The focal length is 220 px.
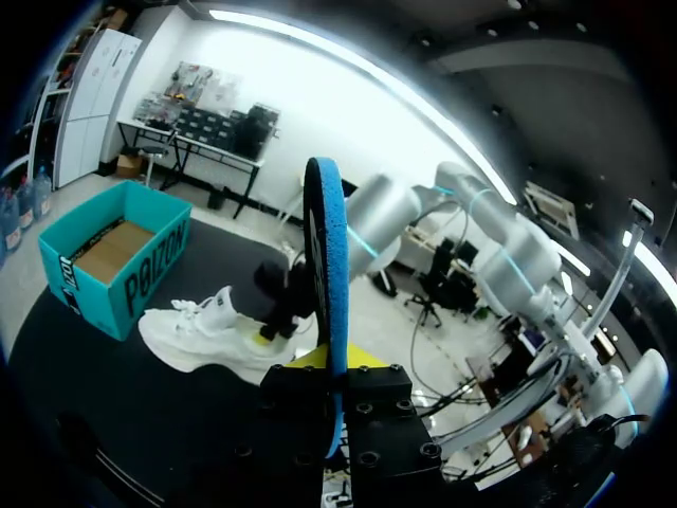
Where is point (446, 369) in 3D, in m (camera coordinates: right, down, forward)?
(1.253, 1.278, 2.156)

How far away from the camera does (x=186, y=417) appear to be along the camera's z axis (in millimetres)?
249

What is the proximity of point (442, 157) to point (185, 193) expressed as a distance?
3802 mm

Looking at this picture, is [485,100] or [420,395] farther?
[485,100]

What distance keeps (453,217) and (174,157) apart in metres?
4.568

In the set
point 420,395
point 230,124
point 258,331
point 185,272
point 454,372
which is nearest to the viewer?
point 258,331

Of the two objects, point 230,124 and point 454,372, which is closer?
point 230,124

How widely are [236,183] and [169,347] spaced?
9.830 ft

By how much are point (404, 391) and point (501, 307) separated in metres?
0.392

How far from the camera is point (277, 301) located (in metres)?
0.359

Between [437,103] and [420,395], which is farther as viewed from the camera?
[437,103]

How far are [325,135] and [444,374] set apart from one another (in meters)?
3.249

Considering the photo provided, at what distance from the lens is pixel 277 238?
2.727 meters

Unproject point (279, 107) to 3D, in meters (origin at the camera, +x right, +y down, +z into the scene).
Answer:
(-0.753, -1.933, 2.283)

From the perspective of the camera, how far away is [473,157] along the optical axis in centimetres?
284.8

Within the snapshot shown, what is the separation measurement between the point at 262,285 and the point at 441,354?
2719 millimetres

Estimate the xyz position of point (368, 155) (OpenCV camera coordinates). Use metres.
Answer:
(0.407, -1.449, 2.833)

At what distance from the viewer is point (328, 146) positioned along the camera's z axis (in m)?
2.690

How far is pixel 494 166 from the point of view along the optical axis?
9.163 feet

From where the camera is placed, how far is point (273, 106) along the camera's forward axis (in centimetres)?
225.6

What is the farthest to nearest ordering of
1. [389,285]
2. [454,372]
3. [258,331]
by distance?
[389,285] → [454,372] → [258,331]

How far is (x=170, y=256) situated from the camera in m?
0.485

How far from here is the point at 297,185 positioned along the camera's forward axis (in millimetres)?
2919
